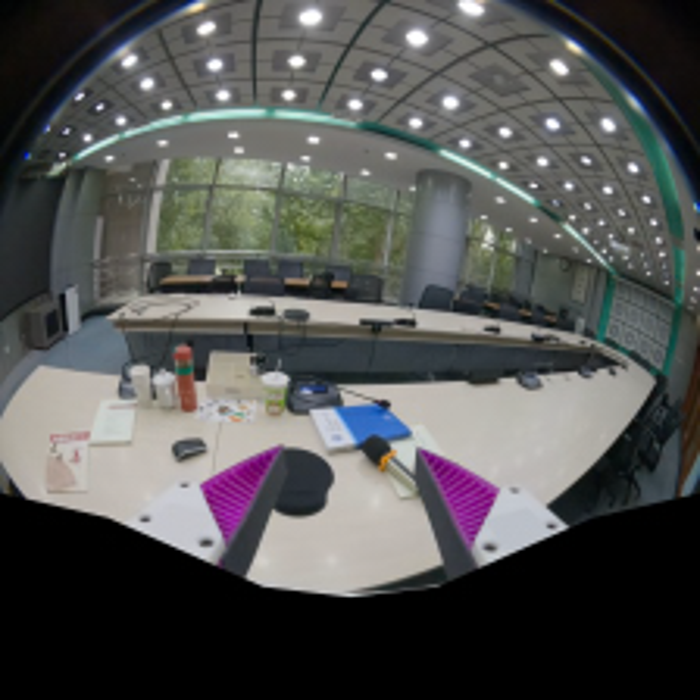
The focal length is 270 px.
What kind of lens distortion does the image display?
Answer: Strong fisheye distortion.
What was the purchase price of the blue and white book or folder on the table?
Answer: The price cannot be determined from the photo.
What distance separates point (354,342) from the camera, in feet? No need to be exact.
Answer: 8
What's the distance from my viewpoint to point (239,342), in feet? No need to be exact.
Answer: 7
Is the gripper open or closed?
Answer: The gripper is open.
